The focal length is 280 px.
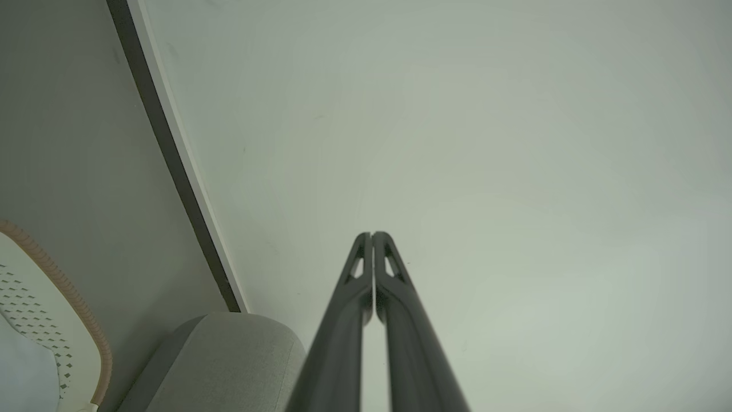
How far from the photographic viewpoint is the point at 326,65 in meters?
0.54

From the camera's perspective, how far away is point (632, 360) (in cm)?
105.9

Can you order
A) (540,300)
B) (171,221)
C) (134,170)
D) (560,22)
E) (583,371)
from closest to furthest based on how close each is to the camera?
(560,22)
(134,170)
(171,221)
(540,300)
(583,371)

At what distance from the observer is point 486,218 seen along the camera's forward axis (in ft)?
2.40

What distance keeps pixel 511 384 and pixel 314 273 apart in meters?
1.02

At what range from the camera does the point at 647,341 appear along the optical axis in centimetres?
99.3

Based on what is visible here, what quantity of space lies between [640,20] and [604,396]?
151.9 centimetres

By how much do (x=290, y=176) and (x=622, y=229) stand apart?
2.895 ft

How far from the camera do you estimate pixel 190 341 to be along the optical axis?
0.59 meters

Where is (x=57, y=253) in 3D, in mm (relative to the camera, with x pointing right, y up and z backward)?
(-500, -57, -425)

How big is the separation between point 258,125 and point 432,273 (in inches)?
24.36

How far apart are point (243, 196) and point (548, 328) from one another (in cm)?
108.2

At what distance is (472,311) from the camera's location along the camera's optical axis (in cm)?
93.0

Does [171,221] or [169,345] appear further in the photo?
[171,221]

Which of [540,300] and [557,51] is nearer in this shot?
[557,51]

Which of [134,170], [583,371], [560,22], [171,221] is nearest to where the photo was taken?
[560,22]

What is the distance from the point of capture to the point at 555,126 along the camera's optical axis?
59.2cm

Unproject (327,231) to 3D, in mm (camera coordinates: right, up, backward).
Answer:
(-106, -36, -767)

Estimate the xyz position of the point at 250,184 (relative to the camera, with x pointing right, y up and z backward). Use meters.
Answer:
(-0.289, 0.085, -0.694)

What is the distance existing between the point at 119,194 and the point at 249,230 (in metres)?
0.30

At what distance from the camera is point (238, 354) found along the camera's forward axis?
57.5cm

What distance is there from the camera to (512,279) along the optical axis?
2.770 ft

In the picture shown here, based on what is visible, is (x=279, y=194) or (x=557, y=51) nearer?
(x=557, y=51)
